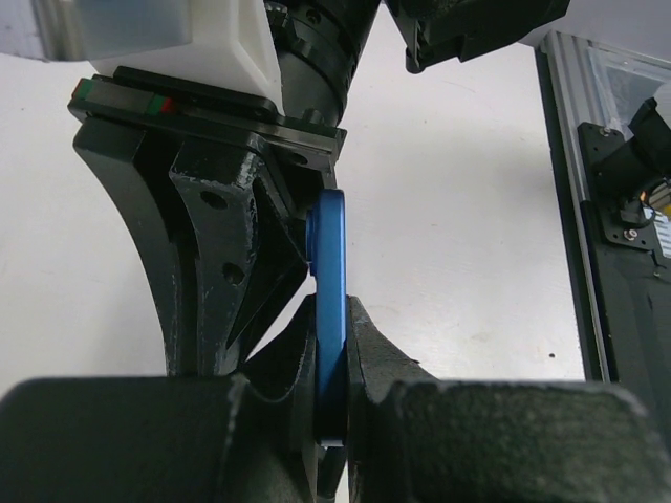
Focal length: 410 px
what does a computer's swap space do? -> Swap space is disk storage the system uses to hold memory pages when RAM runs short.
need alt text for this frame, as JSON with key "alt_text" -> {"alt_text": "Wrist-camera view of dark gripper fingers around a thin blue object, with black robot hardware above a white surface"}
the spot at [327, 241] or the surface at [344, 154] nearer to camera -> spot at [327, 241]
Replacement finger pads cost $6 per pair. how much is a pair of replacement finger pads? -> A pair of replacement finger pads costs $6.
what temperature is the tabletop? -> can't tell from a photo
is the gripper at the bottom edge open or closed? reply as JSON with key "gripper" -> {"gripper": "closed"}
Could you figure out which of the surface at [562, 105] and the surface at [178, 370] is farther away? -> surface at [562, 105]
